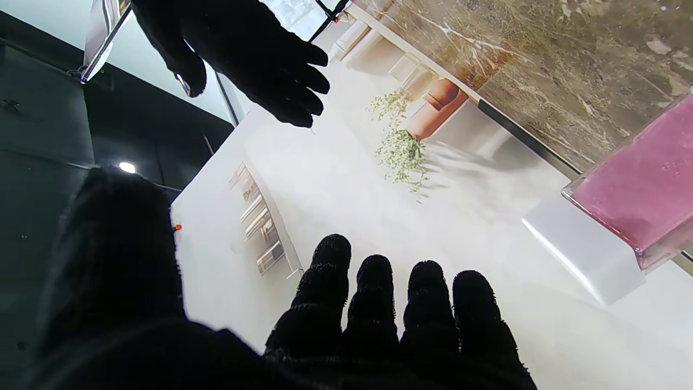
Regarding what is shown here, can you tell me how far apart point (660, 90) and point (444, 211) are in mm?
472

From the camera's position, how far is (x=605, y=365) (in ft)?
1.48

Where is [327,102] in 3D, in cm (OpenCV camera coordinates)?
(-7.5, -32.1, 97.2)

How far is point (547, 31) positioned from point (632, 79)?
0.08m

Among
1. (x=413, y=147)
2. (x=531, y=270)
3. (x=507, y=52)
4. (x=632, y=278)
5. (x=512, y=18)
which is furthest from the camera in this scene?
(x=413, y=147)

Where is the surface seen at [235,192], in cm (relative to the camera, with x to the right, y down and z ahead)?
(-40.8, -2.6, 104.9)

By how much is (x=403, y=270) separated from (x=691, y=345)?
0.46 metres

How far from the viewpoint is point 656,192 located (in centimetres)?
16.5

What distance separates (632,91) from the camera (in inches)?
9.18

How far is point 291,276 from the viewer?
2.633ft

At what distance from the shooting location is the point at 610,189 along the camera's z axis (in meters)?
0.18

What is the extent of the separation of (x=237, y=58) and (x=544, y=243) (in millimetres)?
271

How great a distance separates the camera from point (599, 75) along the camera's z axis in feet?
0.83

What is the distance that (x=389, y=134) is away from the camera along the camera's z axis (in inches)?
31.54

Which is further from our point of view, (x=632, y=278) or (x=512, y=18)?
(x=512, y=18)

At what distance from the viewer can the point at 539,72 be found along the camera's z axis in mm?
331

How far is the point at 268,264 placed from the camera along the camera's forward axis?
2.832ft

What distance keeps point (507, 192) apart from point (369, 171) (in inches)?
13.53

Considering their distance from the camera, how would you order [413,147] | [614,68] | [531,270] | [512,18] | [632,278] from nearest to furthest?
[632,278] < [614,68] < [512,18] < [531,270] < [413,147]

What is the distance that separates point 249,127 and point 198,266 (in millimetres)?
555

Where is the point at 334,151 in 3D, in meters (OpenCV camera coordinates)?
(-0.049, -0.145, 0.898)

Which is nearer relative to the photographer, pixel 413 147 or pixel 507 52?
pixel 507 52
